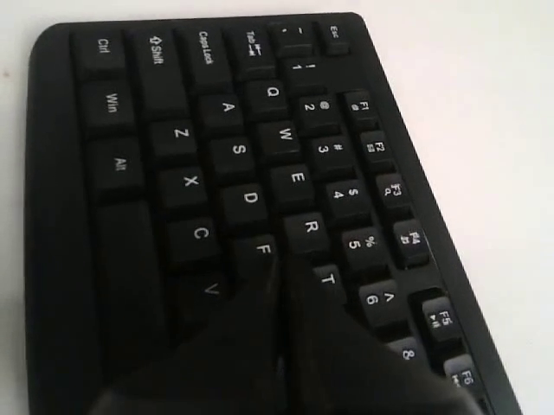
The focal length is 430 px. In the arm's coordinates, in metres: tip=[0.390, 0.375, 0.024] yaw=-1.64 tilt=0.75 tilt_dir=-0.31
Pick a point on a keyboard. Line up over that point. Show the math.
Keyboard: pixel (202, 149)
Where the gripper would land: (268, 314)
Error right in the picture ≈ -0.025 m
Error up in the picture ≈ 0.056 m
Picture right, in the arm's axes = (cos(yaw), sin(yaw)) = (cos(-1.64), sin(-1.64)) = (-0.069, -0.998)
Picture up, in the arm's axes = (-sin(yaw), cos(yaw)) = (0.998, -0.069)
Move = error right × picture right + error up × picture up = -0.025 × (-0.069, -0.998) + 0.056 × (0.998, -0.069) = (0.058, 0.021) m
Goal = tip + move = (0.390, 0.375) + (0.058, 0.021) = (0.448, 0.396) m
Length of the move = √(0.058² + 0.021²) = 0.062 m
Lined up to begin with (within 0.02 m)? 0.062 ≥ 0.02, so no
